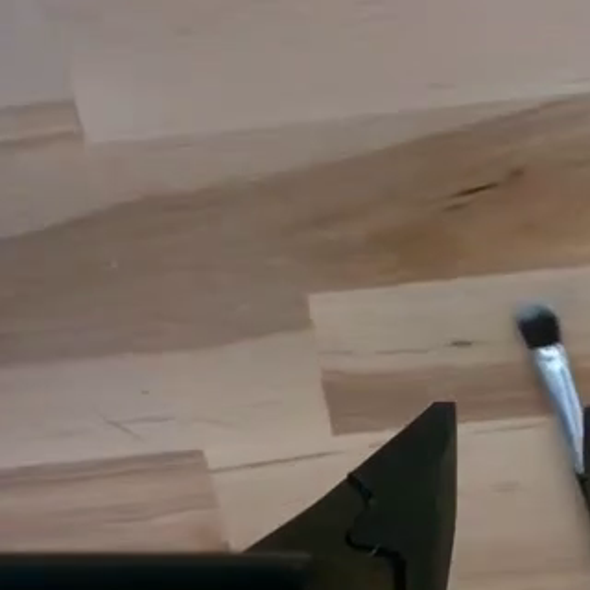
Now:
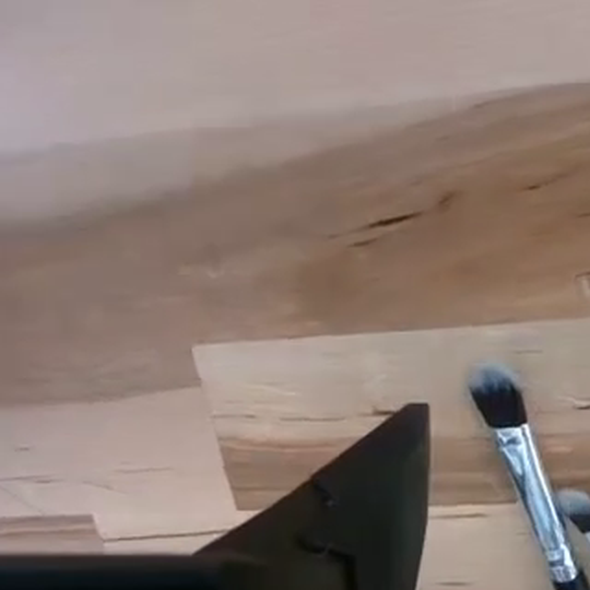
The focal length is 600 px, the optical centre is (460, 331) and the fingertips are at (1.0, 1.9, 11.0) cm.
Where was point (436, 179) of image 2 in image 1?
[506, 159]
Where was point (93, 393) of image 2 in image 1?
[217, 339]
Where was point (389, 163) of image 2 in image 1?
[474, 147]
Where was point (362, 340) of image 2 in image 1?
[445, 285]
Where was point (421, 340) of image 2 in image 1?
[492, 283]
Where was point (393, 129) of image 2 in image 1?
[478, 122]
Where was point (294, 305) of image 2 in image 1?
[391, 259]
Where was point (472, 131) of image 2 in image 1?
[534, 123]
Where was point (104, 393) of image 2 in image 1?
[226, 338]
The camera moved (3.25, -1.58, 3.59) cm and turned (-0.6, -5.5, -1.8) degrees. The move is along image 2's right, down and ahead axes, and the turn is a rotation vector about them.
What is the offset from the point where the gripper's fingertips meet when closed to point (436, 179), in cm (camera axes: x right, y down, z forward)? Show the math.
Same point in image 1: (506, 159)
Lens distortion: small
With the camera's turn undone = (506, 159) rotated by (0.6, 5.5, 1.8) degrees = (570, 152)
Parallax in x = 570 - 436 = 134 px
Pixels from centre = 570 - 460 = 110 px
Depth = (focal length · move right - pixels from centre · move ahead) / parallax = (600 · 3.25 - 110 · 3.59) / 134 = (1950 - 394.9) / 134 = 1555.1 / 134 = 11.6 cm
Right of the camera = (x - centre x) · depth / focal length = (436 - 460) · 11.6 / 600 = -0.5 cm
Down from the camera = (y - centre y) · depth / focal length = (179 - 331) · 11.6 / 600 = -2.9 cm
Offset = (right, down, depth) - fingertips = (-0.5, -2.9, 11.6) - (1.0, 1.9, 11.0) = (-1.5, -4.8, 0.6) cm
Between the fingers? no
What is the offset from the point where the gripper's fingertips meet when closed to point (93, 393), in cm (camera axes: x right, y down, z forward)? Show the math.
Same point in image 1: (217, 339)
Lens distortion: small
With the camera's turn undone = (217, 339) rotated by (0.6, 5.5, 1.8) degrees = (282, 326)
Parallax in x = 282 - 93 = 189 px
Pixels from centre = 282 - 460 = -178 px
Depth = (focal length · move right - pixels from centre · move ahead) / parallax = (600 · 3.25 - (-178) · 3.59) / 189 = (1950 - (-639.02)) / 189 = 2589.02 / 189 = 13.7 cm
Right of the camera = (x - centre x) · depth / focal length = (93 - 460) · 13.7 / 600 = -8.4 cm
Down from the camera = (y - centre y) · depth / focal length = (393 - 331) · 13.7 / 600 = 1.4 cm
Offset = (right, down, depth) - fingertips = (-8.4, 1.4, 13.7) - (1.0, 1.9, 11.0) = (-9.4, -0.5, 2.7) cm
Between the fingers? no
